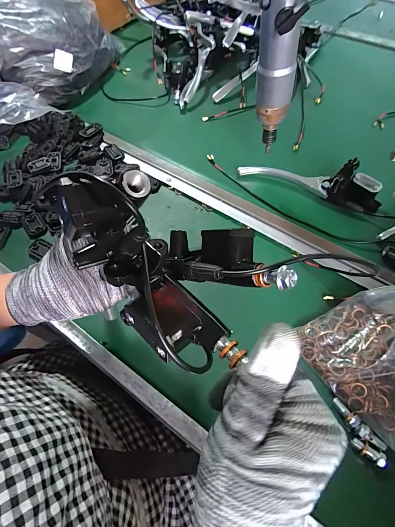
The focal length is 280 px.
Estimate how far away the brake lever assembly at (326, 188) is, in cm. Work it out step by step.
Opposite edges: (238, 167), (378, 209)
Real span ≈ 22.7 cm
Span in pixels = √((378 − 238)² + (209 − 167)²) = 146 px
Depth = focal length × real span ÷ span in pixels = 280 × 22.7 ÷ 146 = 43.5 cm
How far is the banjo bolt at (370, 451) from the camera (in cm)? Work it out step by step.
Opposite edges: (351, 439), (387, 465)
Real span ≈ 4.3 cm
Span in pixels = √((387 − 351)² + (465 − 439)²) = 44 px
Depth = focal length × real span ÷ span in pixels = 280 × 4.3 ÷ 44 = 27.4 cm
